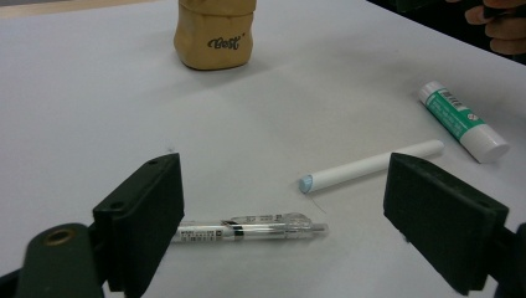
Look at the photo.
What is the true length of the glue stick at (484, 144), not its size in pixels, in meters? Roughly 0.099 meters at its longest.
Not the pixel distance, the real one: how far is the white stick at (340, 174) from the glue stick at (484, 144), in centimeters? The distance is about 14.3 centimeters.
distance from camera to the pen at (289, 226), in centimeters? 16.6 centimeters from the camera.
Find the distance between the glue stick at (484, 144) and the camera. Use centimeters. 23.4 centimeters.
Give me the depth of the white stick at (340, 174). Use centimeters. Looks like 19.8 centimeters.
